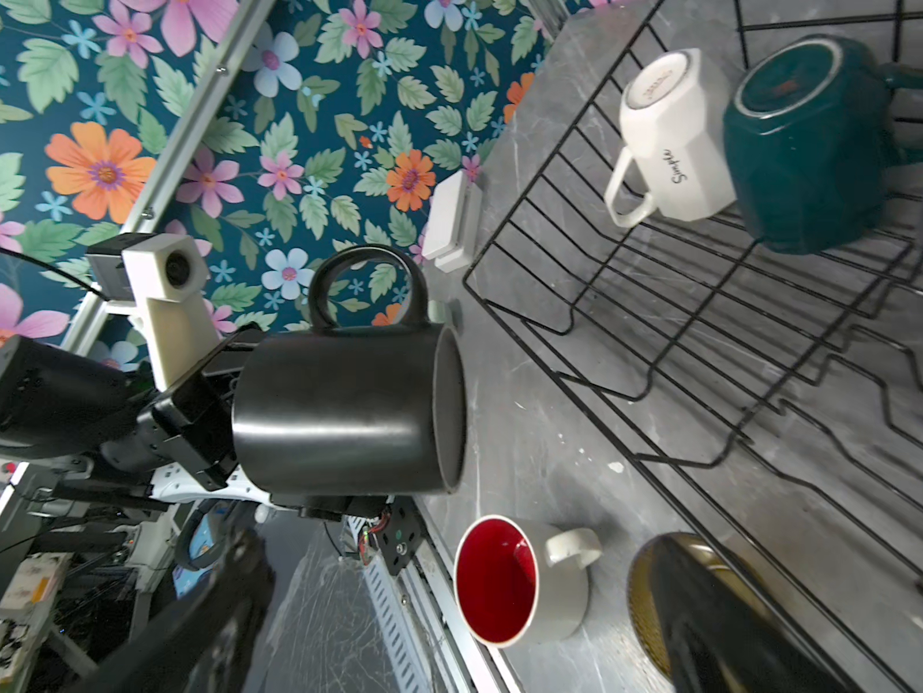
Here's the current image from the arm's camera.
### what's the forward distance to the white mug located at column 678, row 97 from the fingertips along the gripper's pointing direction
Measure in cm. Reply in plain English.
Estimated 25.2cm.

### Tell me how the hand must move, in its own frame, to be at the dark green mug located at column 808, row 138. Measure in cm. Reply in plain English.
The move is 19.7cm to the right, 8.2cm up and 17.2cm forward.

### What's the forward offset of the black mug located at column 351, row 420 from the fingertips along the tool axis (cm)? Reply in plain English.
Roughly 7.2cm ahead of the tips.

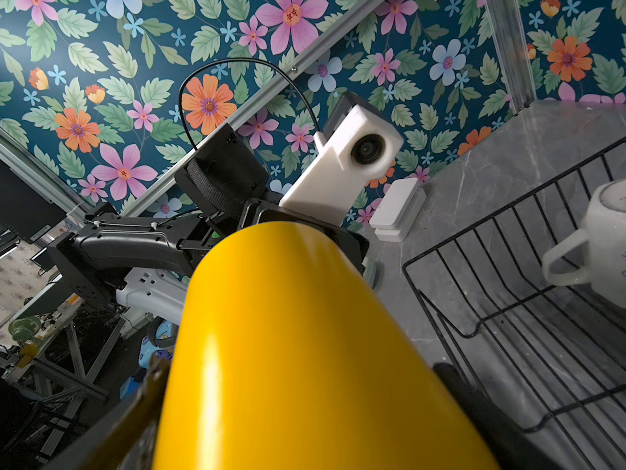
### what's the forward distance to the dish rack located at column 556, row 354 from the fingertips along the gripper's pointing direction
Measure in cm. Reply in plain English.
Estimated 14.3cm.

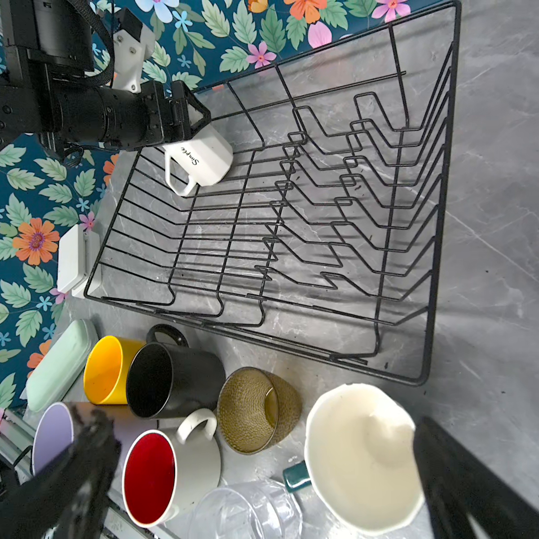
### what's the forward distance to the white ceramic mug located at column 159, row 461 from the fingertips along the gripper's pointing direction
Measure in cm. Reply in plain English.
Estimated 16.4cm.

